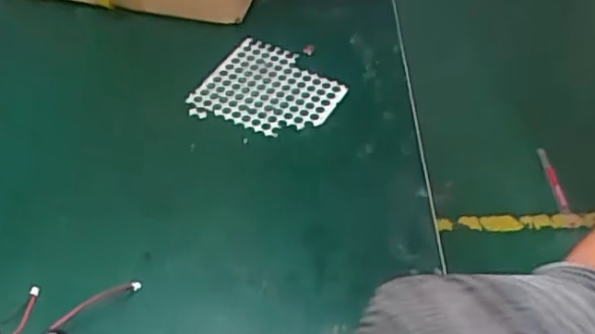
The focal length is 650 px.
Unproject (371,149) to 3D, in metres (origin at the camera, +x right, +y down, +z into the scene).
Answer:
(0.053, -0.013, 0.473)

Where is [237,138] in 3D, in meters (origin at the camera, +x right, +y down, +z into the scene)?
(-0.044, -0.020, 0.474)

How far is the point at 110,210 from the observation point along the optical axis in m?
0.415

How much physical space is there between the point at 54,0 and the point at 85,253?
0.272 metres

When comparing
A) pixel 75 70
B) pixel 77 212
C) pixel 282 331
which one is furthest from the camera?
pixel 75 70

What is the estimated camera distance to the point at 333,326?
14.65 inches

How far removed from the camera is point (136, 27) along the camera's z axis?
54.2cm

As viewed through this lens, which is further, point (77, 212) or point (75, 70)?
point (75, 70)

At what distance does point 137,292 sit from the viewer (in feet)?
1.263

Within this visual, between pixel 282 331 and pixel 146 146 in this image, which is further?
pixel 146 146

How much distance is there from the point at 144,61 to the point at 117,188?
0.126 meters

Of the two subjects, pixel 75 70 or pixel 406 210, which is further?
pixel 75 70

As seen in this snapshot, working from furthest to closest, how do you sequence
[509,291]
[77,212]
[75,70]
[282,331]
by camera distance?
[75,70], [77,212], [282,331], [509,291]

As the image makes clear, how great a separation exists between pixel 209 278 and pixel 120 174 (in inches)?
3.78

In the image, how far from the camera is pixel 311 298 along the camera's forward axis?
39.1 centimetres

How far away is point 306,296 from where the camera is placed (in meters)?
0.392

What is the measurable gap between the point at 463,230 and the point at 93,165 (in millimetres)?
907

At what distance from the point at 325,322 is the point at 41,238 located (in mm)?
184

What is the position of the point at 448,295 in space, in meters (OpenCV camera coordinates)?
(0.055, 0.047, 0.236)

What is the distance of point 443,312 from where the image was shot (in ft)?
0.759

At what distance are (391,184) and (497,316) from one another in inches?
8.88

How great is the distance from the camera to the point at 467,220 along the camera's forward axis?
124.8 centimetres

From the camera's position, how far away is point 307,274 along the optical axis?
1.324ft
